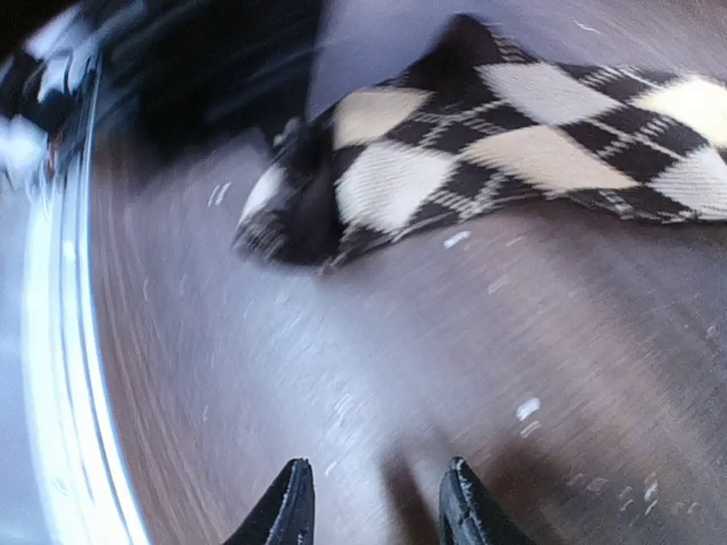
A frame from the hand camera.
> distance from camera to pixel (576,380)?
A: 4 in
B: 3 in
A
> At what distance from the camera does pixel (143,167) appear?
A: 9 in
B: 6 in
A
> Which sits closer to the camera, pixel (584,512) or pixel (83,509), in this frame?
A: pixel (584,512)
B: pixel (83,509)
A
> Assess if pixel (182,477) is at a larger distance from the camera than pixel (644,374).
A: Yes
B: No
A
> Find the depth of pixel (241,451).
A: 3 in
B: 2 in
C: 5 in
C
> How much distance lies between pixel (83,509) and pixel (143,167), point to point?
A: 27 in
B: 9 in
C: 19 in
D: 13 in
B
